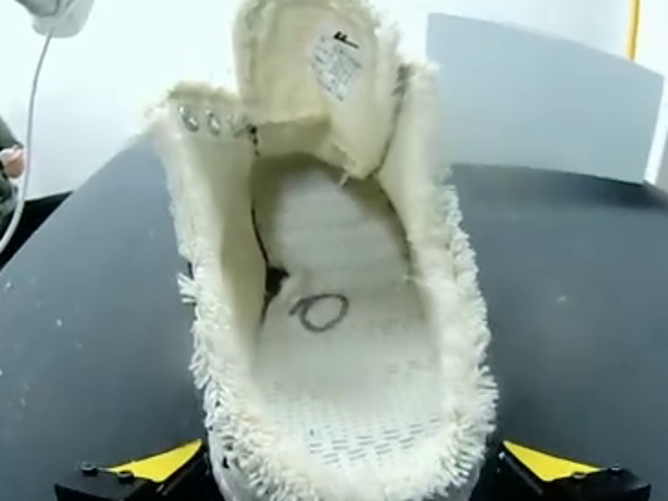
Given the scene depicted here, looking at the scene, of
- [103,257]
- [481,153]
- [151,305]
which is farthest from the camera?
[481,153]

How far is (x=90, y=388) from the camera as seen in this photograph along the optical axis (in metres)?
0.128

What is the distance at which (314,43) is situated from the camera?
0.518 feet

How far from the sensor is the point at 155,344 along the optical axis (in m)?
0.150

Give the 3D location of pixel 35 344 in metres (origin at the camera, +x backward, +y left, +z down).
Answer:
(-0.152, 0.155, 0.039)

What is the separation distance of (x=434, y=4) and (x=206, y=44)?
0.867m

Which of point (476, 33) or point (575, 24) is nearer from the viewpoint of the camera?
point (476, 33)

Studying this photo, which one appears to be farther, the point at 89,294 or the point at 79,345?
the point at 89,294

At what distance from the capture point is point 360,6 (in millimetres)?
134

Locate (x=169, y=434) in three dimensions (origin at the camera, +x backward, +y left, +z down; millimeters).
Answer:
(-111, 56, 59)

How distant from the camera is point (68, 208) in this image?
0.331 metres

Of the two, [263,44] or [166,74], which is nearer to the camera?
[263,44]

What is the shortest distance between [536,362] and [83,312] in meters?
0.216

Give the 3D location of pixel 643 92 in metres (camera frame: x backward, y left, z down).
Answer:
(-0.295, -0.323, -0.191)

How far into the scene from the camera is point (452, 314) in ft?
0.277

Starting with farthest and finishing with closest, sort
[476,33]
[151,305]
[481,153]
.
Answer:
[481,153], [476,33], [151,305]

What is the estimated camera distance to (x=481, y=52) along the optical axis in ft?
0.948

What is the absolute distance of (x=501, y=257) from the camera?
200mm

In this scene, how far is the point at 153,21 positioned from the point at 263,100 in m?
1.411

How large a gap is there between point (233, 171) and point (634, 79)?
16.01 inches

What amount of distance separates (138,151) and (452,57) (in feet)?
1.411

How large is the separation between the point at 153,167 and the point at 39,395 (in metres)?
0.330

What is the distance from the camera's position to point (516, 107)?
315mm
